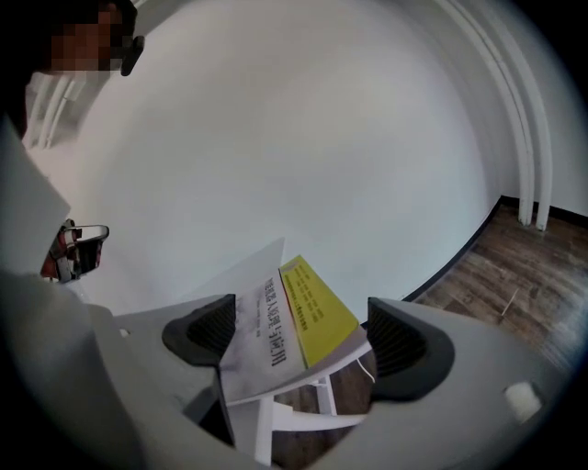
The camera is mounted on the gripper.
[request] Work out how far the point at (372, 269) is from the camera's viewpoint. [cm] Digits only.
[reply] 55.5
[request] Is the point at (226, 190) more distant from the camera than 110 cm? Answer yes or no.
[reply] no
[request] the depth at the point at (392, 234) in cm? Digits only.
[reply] 50.7
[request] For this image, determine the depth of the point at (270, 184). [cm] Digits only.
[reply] 44.9
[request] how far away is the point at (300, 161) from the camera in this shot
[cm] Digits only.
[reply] 42.9
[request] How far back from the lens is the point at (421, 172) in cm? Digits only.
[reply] 43.3
